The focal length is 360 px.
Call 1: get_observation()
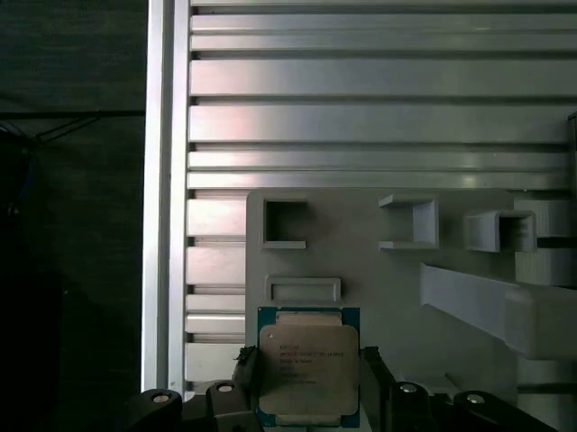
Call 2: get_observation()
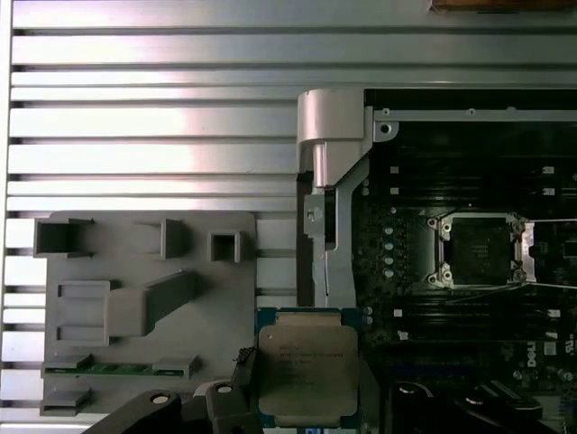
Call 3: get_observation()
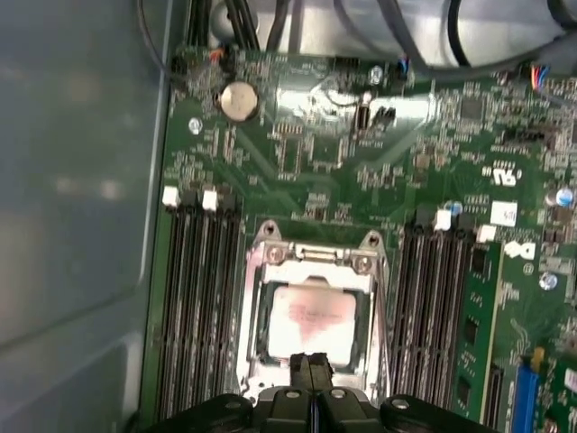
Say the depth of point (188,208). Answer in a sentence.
The depth of point (188,208) is 0.181 meters.

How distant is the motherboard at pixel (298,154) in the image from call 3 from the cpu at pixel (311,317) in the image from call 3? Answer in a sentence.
The 3D distance between the cpu at pixel (311,317) in the image from call 3 and the motherboard at pixel (298,154) in the image from call 3 comes to 0.087 meters.

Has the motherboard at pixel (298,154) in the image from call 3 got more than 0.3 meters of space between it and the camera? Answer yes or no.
no

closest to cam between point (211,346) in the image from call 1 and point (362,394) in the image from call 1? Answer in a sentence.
When point (211,346) in the image from call 1 and point (362,394) in the image from call 1 are compared by distance to the camera, the closer is point (362,394) in the image from call 1.

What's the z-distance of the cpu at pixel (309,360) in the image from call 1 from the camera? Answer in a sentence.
Measured from the camera, the cpu at pixel (309,360) in the image from call 1 is 0.152 meters away.

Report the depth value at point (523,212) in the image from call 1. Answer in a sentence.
The picture puts point (523,212) in the image from call 1 at a depth of 0.250 meters.

